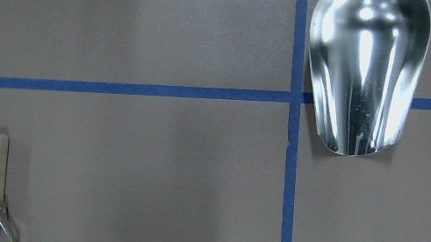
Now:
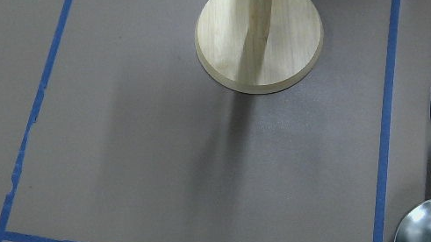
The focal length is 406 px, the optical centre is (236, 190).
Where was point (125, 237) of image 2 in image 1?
[12, 65]
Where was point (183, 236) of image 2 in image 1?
[77, 57]
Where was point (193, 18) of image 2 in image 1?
out of view
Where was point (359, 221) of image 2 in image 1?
[278, 21]
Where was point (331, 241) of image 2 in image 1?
[246, 47]
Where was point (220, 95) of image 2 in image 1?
out of view
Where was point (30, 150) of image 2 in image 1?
out of view
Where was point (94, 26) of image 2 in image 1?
out of view
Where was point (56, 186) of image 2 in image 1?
out of view
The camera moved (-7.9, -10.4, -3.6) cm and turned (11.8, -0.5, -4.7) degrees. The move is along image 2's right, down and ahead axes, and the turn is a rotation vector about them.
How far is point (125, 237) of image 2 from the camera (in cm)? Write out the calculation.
Same point in image 1: (12, 65)
Lens distortion: small
Without the rotation = (12, 65) rotated by (-11.8, 0.5, 4.7) degrees = (33, 136)
Parallax in y = 136 - 237 = -101 px
Pixels from centre = 136 - 190 = -54 px
Depth = (focal length · move down - pixels from centre · move ahead) / parallax = (406 · (-10.4) - (-54) · (-3.6)) / (-101) = (-4222.4 - 194.4) / (-101) = -4416.8 / (-101) = 43.7 cm
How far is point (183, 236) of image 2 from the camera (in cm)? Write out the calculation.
Same point in image 1: (77, 57)
Lens distortion: small
Without the rotation = (77, 57) rotated by (-11.8, 0.5, 4.7) degrees = (96, 133)
Parallax in y = 133 - 236 = -103 px
Pixels from centre = 133 - 190 = -57 px
Depth = (focal length · move down - pixels from centre · move ahead) / parallax = (406 · (-10.4) - (-57) · (-3.6)) / (-103) = (-4222.4 - 205.2) / (-103) = -4427.6 / (-103) = 43.0 cm
